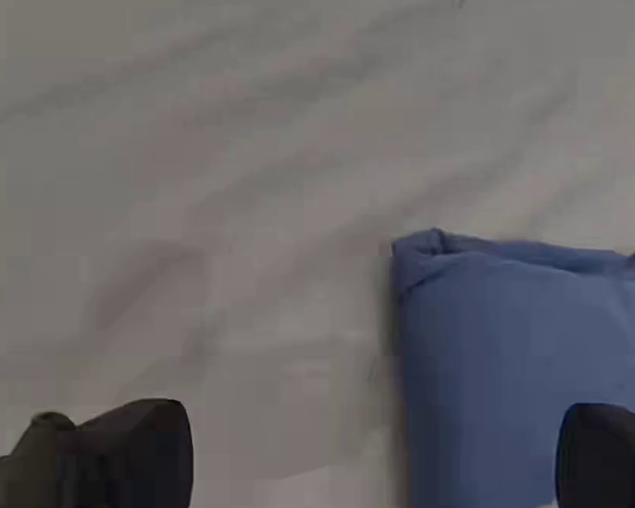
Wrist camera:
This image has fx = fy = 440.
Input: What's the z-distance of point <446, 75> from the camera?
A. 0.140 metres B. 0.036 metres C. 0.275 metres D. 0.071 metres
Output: C
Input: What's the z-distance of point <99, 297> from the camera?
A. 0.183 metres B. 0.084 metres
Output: A
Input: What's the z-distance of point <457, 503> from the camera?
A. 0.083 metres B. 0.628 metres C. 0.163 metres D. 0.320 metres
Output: C
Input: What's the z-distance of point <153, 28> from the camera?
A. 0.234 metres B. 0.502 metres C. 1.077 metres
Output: A
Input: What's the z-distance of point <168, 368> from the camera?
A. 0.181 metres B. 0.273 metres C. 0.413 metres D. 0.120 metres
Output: A
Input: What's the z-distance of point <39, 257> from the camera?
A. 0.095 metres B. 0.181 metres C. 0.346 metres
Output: B
